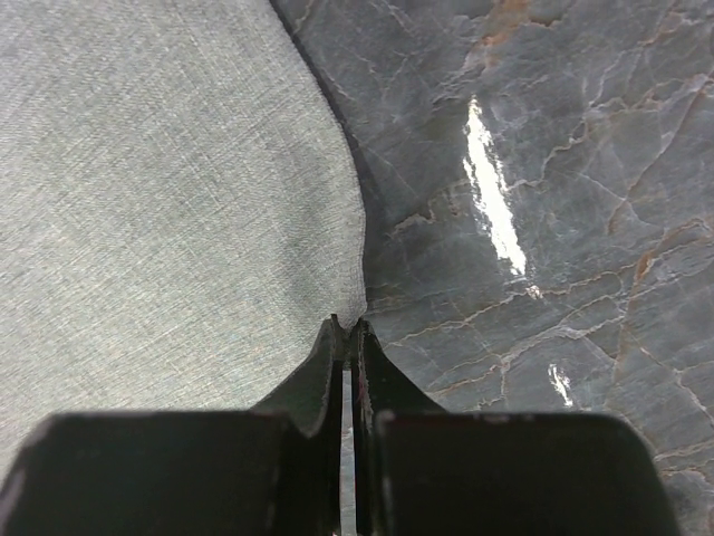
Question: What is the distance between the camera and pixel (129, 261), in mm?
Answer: 164 millimeters.

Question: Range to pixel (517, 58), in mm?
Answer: 118 millimeters.

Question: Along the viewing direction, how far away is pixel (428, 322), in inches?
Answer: 6.2 inches.

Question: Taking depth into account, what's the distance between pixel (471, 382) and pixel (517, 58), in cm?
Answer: 11.1 centimeters.

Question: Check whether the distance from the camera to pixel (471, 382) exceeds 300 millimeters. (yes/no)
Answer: No.

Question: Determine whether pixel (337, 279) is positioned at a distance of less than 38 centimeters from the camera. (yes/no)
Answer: Yes.

